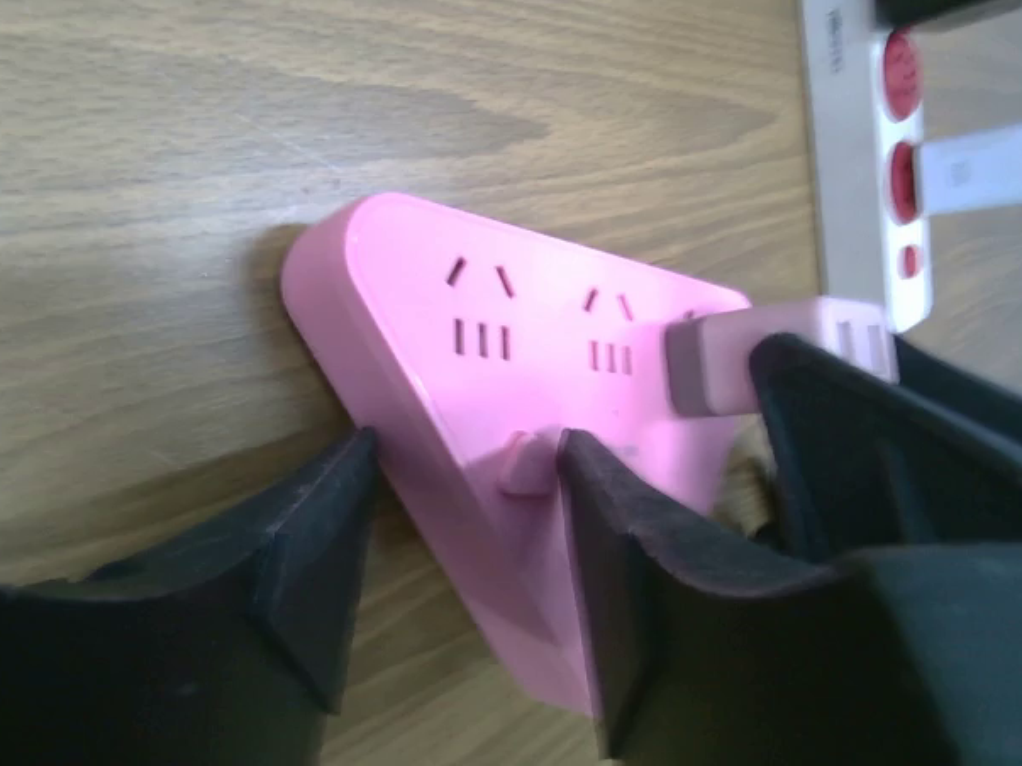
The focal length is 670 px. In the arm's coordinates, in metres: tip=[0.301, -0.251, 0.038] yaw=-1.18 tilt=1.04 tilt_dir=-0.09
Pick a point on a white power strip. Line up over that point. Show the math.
White power strip: at (865, 80)
Where the gripper would land: (468, 441)
Gap right in the image ≈ 0.203 m
Gap up in the image ≈ 0.134 m
Image right, in the arm's axes = (cos(yaw), sin(yaw)) = (cos(-1.18), sin(-1.18)) = (0.381, -0.925)
Image up, in the arm's axes = (-sin(yaw), cos(yaw)) = (0.925, 0.381)
Move = gap right × image right + gap up × image up = 0.203 × (0.381, -0.925) + 0.134 × (0.925, 0.381) = (0.201, -0.137) m
Target = tip + move = (0.301, -0.251) + (0.201, -0.137) = (0.502, -0.388) m
Length of the move = √(0.201² + (-0.137)²) = 0.243 m
Lined up to begin with (within 0.02 m)? 0.243 ≥ 0.02, so no
